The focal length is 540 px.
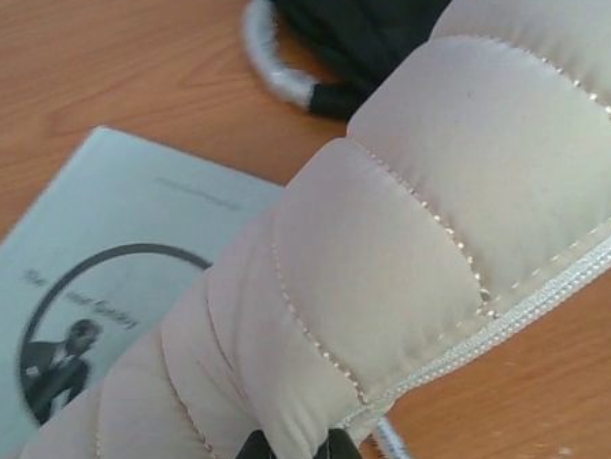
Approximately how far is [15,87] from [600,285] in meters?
0.383

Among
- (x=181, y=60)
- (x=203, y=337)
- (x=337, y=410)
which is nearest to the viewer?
(x=337, y=410)

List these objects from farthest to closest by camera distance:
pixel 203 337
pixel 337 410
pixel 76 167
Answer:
pixel 76 167
pixel 203 337
pixel 337 410

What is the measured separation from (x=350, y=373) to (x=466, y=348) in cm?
2.1

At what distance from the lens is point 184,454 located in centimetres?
10.9

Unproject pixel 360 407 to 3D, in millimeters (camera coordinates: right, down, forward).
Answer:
(10, 31, 92)

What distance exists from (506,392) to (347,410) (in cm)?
18.8

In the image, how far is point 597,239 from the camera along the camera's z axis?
90 millimetres

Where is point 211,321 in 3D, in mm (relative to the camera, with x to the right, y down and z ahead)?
(-20, 20, 113)

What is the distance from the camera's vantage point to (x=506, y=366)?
0.843 feet

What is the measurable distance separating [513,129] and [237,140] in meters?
0.262

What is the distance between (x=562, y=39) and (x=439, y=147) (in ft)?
0.085

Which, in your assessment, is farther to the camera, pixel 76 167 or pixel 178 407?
pixel 76 167

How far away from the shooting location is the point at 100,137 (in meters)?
0.314

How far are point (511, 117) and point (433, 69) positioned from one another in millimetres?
20

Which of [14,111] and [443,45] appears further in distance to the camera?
[14,111]

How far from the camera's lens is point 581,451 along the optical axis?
0.235 m

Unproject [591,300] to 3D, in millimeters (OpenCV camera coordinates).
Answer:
(147, 37, 275)

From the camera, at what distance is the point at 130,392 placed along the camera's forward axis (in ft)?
0.393

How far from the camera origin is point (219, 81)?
1.201ft

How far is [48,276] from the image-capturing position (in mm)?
262

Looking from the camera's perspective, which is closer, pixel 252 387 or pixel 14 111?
pixel 252 387

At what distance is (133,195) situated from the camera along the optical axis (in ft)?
0.950
